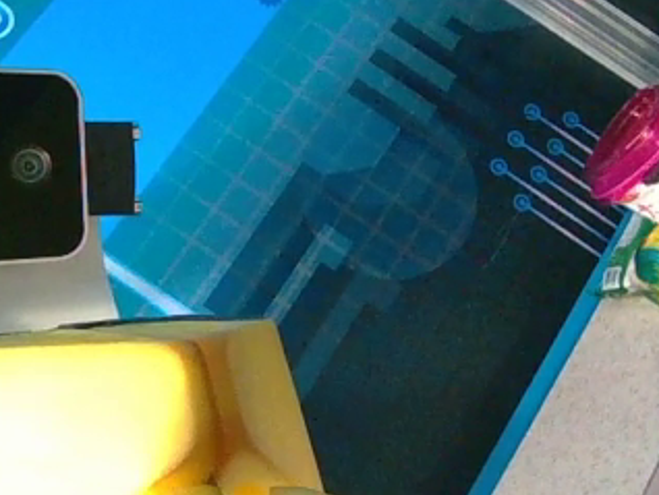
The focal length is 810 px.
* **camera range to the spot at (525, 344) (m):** 0.821
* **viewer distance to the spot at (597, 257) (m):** 0.853
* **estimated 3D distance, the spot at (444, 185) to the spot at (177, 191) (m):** 0.268
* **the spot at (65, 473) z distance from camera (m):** 0.095
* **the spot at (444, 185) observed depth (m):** 0.834
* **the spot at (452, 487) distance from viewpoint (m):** 0.779
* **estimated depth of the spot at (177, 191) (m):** 0.776
